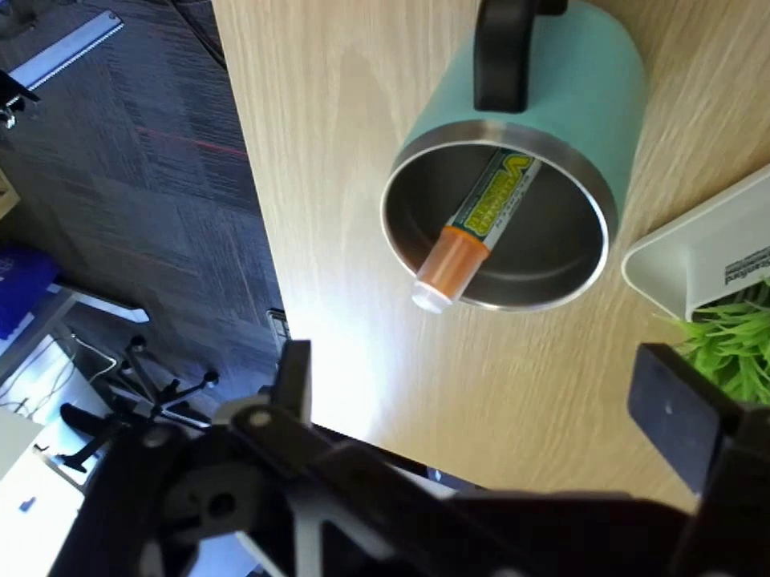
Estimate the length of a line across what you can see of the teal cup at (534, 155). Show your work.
Physical size ≈ 7.9 cm
Endpoints: (419, 117), (627, 186)
Apparent size = √((627 − 419)² + (186 − 117)²) = 219 px
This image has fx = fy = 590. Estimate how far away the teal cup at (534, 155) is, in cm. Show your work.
Depth = focal length × physical size / apparent size = 590 × 7.9 / 219 = 21.3 cm
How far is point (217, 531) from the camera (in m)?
0.115
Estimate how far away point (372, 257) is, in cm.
44.2
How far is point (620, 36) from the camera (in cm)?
23.6
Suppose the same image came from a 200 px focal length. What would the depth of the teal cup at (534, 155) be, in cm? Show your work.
Depth = focal length × physical size / apparent size = 200 × 7.9 / 219 = 7.2 cm
